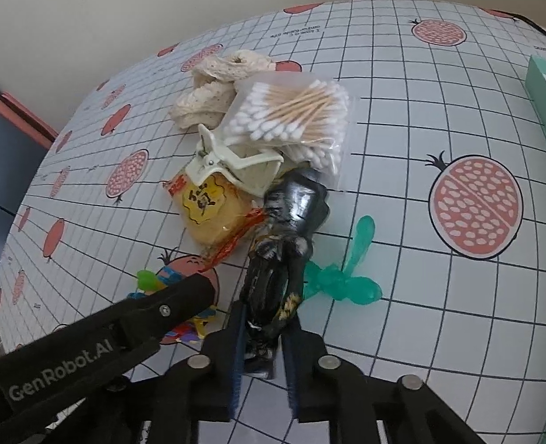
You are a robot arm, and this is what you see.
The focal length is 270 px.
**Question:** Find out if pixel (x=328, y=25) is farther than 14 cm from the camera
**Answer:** Yes

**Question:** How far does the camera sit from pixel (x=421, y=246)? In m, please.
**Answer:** 0.128

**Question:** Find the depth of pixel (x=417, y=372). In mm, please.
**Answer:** 101

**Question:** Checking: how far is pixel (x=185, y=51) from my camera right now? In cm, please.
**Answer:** 39.3

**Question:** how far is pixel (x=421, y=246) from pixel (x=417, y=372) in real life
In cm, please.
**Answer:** 6.4

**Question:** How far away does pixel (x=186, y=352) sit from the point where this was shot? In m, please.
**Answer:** 0.150

